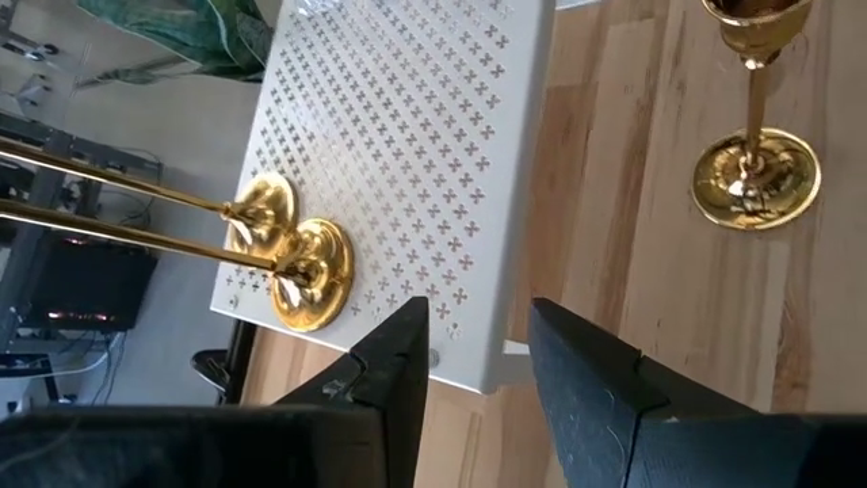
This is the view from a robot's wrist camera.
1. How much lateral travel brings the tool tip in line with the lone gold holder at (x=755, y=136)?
right: 152 mm
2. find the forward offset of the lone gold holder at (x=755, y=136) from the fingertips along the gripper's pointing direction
~131 mm
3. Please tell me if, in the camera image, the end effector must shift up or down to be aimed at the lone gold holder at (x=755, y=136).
up
